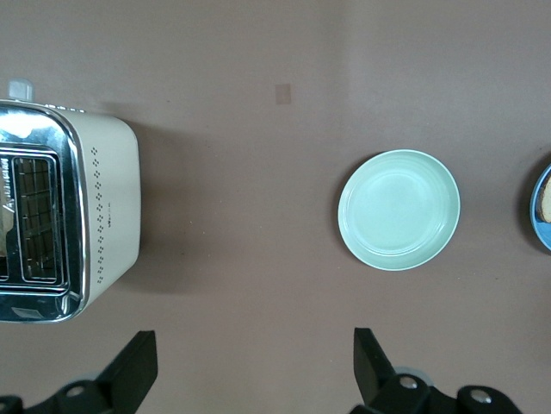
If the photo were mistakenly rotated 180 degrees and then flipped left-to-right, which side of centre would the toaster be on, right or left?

left

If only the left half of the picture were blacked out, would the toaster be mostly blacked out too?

yes

